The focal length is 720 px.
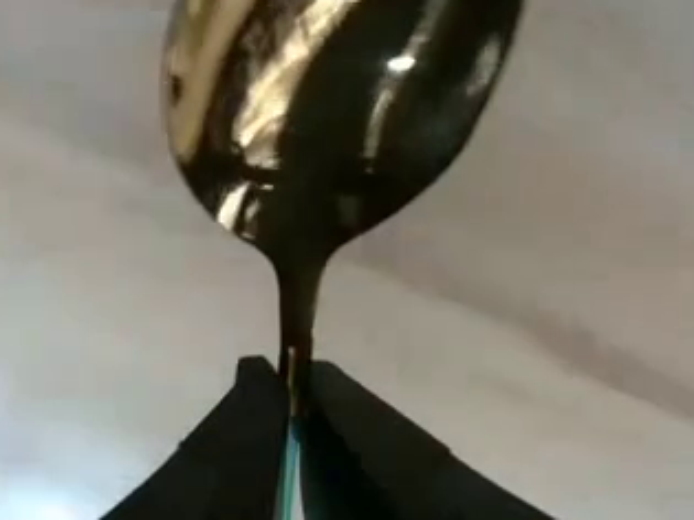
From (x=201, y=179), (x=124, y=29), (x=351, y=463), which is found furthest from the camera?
(x=124, y=29)

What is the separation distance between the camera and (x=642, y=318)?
151mm

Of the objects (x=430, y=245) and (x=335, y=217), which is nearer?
(x=335, y=217)

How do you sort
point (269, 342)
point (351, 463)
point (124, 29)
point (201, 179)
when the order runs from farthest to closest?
point (269, 342)
point (124, 29)
point (201, 179)
point (351, 463)

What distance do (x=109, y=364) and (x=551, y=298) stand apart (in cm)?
10.0

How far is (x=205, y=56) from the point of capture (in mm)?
92

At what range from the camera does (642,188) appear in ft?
0.447

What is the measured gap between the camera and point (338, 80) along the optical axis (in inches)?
3.68

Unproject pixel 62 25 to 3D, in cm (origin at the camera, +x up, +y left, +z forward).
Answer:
(4.3, 5.1, 12.3)

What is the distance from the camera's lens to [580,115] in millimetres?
130

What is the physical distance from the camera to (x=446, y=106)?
0.324 ft

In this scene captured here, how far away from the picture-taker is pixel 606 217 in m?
0.139

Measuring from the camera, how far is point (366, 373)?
0.531 feet

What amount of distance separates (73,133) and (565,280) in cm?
10.0

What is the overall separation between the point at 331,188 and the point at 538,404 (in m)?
0.089

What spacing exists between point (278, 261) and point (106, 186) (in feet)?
0.188

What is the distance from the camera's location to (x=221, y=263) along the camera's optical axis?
148 millimetres

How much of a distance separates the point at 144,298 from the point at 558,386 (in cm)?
9.2

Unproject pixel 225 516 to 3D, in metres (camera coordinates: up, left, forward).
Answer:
(-0.022, 0.010, 0.059)

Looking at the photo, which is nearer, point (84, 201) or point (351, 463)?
point (351, 463)

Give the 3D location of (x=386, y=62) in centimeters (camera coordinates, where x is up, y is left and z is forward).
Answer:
(2.5, -0.5, 9.4)

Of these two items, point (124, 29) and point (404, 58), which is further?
point (124, 29)

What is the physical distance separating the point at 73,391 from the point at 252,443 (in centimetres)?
11.4
